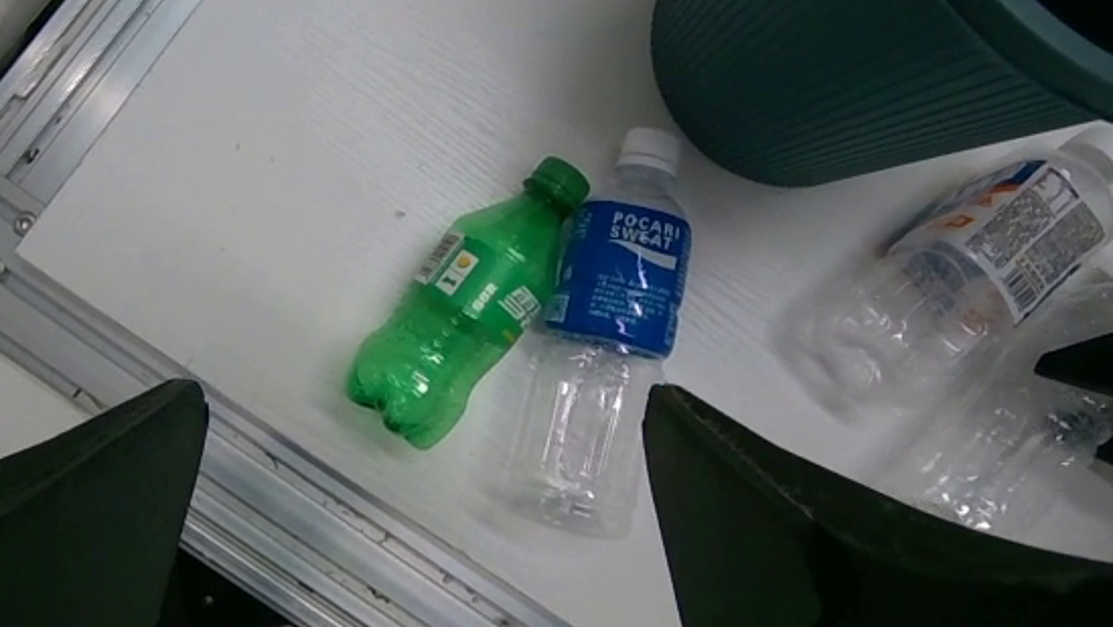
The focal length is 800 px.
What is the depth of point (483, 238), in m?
0.385
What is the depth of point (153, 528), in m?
0.123
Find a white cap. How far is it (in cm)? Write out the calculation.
Position in the image: (647, 149)
Edges: (624, 144), (679, 156)
Apparent span = √((679 - 624)² + (156 - 144)²) = 56 px
Actual span ≈ 2.9 cm
Depth = focal length · actual span / apparent span = 800 · 2.9 / 56 = 41.4 cm
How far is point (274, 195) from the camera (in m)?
0.430
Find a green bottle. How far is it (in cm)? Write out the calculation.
Position in the image: (485, 283)
Edges: (384, 417), (572, 167)
Apparent span = √((572 - 384)² + (417 - 167)²) = 313 px
Actual span ≈ 15.6 cm
Depth = focal length · actual span / apparent span = 800 · 15.6 / 313 = 39.9 cm
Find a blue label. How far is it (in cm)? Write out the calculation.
Position in the image: (619, 291)
Edges: (607, 340), (639, 208)
Apparent span = √((639 - 607)² + (340 - 208)²) = 136 px
Actual span ≈ 6.7 cm
Depth = focal length · actual span / apparent span = 800 · 6.7 / 136 = 39.4 cm
